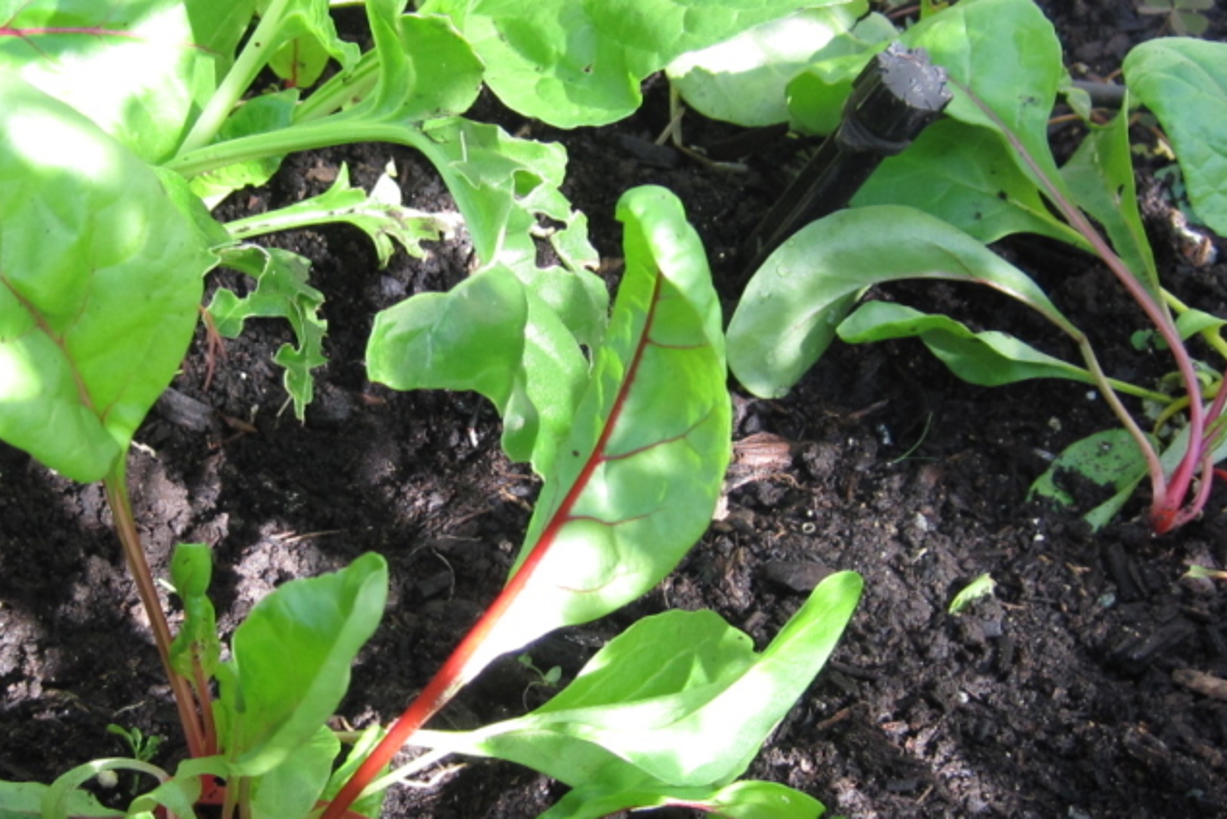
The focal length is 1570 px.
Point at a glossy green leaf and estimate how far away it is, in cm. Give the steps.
Location: (629, 440)
Edges: (569, 624), (682, 206)
Apparent span = sqrt((682 - 569)**2 + (624 - 206)**2) = 433 px
True span ~ 11.8 cm
Depth = focal length * true span / apparent span = 1570 * 11.8 / 433 = 42.8 cm
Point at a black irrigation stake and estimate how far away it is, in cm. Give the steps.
Location: (858, 144)
Edges: (746, 275), (929, 64)
Apparent span = sqrt((929 - 746)**2 + (275 - 64)**2) = 279 px
True span ~ 9.1 cm
Depth = focal length * true span / apparent span = 1570 * 9.1 / 279 = 51.2 cm
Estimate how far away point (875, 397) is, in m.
0.57
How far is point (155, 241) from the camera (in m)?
0.35
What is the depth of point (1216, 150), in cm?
55.7
